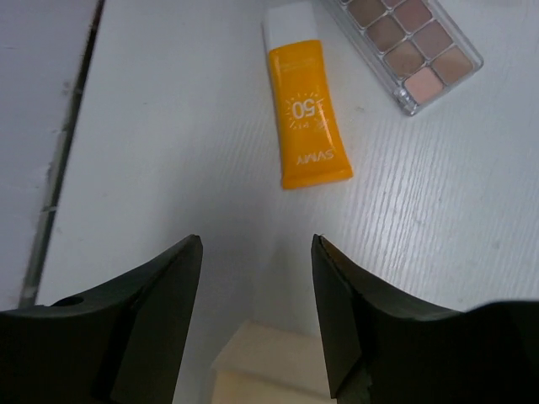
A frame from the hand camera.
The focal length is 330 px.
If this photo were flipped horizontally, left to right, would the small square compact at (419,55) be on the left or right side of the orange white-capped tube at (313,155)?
left
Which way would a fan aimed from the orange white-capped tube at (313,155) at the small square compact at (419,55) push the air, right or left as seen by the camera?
right
